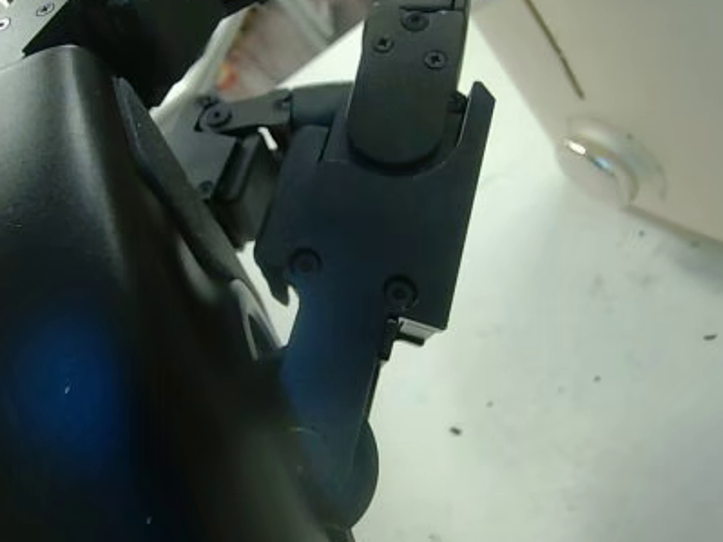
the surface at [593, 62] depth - 151 mm
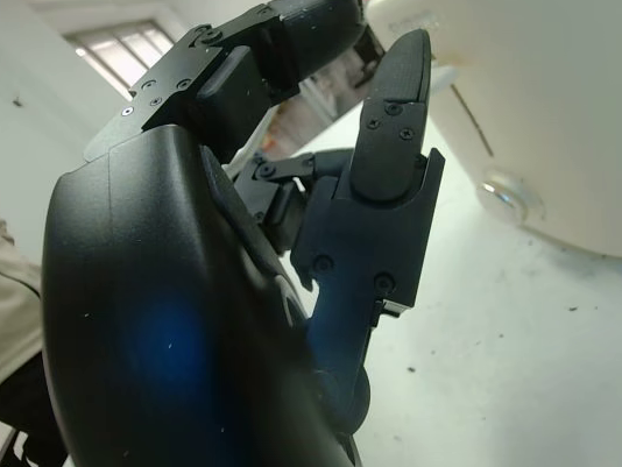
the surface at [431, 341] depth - 201 mm
